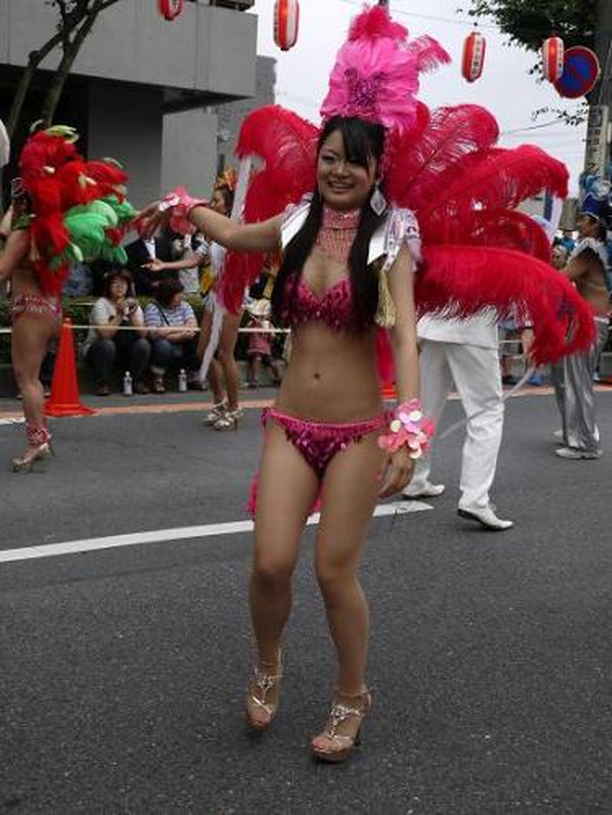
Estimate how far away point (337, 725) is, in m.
2.796
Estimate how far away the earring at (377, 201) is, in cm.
253.0
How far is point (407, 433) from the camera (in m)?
2.513
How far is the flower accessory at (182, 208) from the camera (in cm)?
281.3
